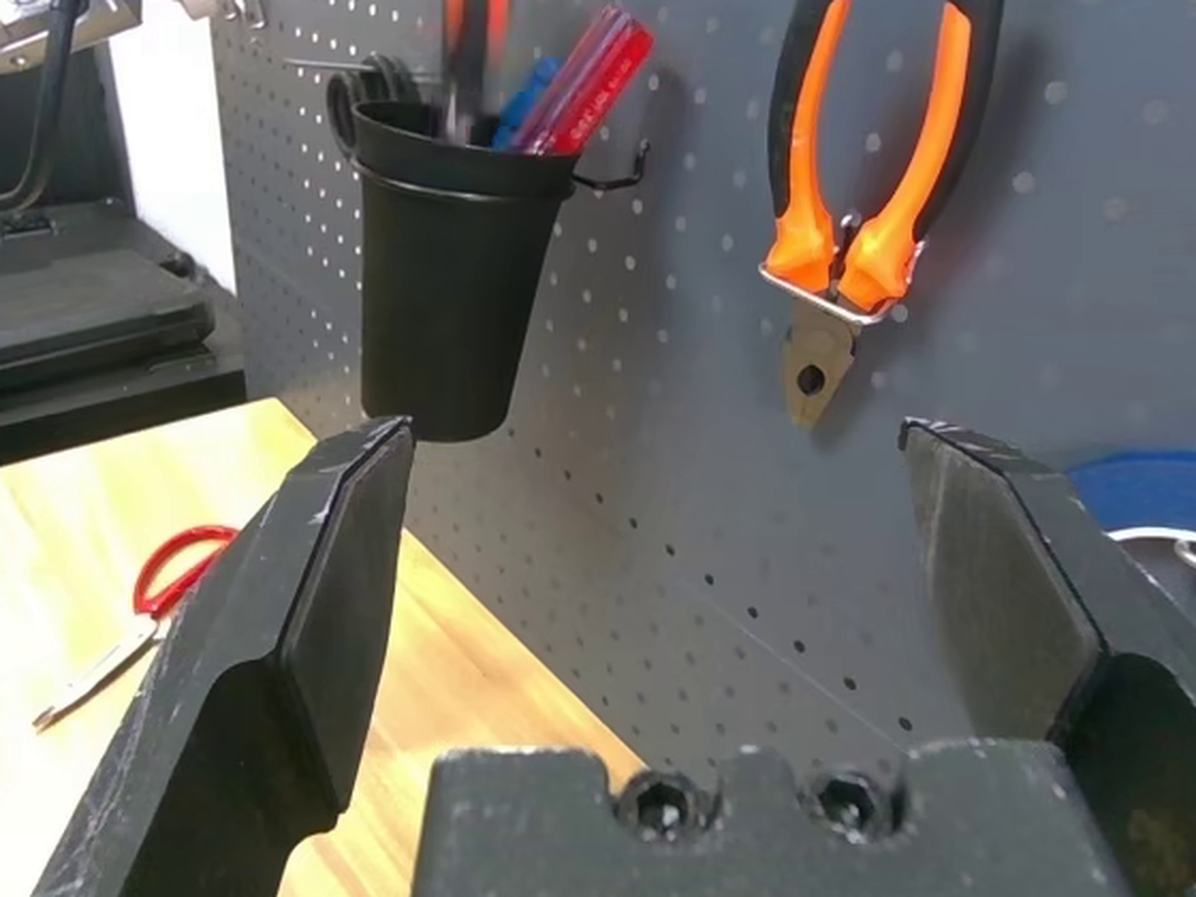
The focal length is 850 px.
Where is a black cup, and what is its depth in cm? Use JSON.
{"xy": [458, 216], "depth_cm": 29.1}
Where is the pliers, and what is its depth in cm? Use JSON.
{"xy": [846, 282], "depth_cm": 26.0}
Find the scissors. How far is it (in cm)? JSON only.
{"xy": [154, 607], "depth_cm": 49.6}
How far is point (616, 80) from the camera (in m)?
0.305
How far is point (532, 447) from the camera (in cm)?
44.8
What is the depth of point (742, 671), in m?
0.364
